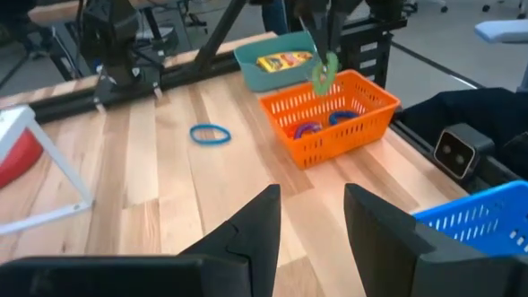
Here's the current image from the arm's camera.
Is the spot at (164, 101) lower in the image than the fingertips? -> no
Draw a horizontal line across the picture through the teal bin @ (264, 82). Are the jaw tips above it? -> no
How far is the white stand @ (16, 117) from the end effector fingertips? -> approximately 30.5 centimeters
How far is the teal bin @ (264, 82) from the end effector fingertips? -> approximately 42.8 centimeters
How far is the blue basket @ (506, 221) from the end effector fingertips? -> approximately 23.9 centimeters
